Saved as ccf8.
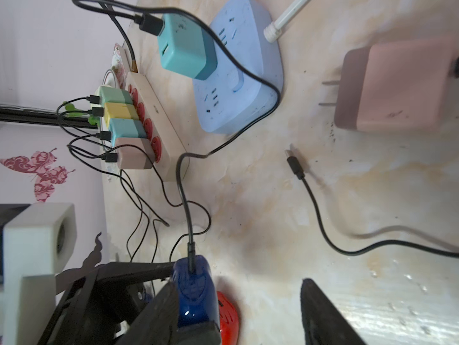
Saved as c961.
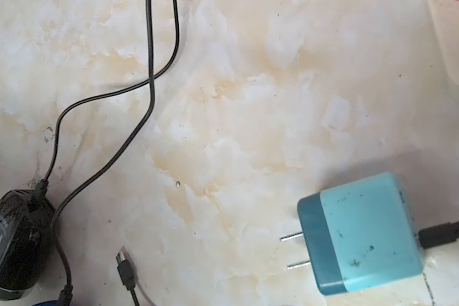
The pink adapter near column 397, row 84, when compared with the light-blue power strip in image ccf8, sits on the right.
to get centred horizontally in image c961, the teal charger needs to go left.
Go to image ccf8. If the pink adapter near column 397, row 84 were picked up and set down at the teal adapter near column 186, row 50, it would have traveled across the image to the left.
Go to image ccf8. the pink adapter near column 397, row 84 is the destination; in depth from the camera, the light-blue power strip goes closer
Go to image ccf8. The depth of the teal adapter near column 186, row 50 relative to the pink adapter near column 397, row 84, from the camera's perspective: farther.
